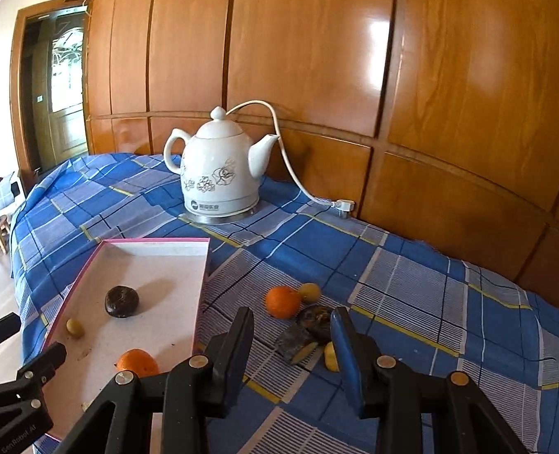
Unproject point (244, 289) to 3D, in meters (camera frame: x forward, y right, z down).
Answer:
(0.313, -0.045, 0.078)

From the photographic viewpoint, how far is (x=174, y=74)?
1.995 ft

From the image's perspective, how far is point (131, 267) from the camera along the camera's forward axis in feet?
1.07

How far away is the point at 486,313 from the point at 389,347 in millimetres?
203

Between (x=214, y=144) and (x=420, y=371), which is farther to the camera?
(x=214, y=144)

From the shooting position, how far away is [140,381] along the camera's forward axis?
0.206 feet

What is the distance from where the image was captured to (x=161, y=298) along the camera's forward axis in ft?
0.93

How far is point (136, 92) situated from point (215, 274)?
0.83 meters

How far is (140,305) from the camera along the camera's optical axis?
271mm

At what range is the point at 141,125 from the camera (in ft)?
2.60

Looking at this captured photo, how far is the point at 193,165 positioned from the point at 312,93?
0.27 metres

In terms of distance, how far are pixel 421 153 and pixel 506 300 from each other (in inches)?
12.18

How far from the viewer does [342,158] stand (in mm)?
477

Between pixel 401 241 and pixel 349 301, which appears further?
pixel 401 241

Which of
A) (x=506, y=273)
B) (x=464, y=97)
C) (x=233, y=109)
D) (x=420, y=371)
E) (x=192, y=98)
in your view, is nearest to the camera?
(x=420, y=371)

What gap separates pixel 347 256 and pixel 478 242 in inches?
10.82

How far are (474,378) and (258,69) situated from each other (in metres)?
0.66

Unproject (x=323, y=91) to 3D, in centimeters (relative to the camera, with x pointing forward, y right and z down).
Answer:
(43.3, 8.1, -26.3)

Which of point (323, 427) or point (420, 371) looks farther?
point (420, 371)

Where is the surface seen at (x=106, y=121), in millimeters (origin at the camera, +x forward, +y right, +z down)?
(947, -849, -531)

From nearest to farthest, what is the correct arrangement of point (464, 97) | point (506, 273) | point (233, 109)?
1. point (464, 97)
2. point (506, 273)
3. point (233, 109)

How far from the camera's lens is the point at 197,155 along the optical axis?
39.6cm

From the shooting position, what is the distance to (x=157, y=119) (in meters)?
0.73
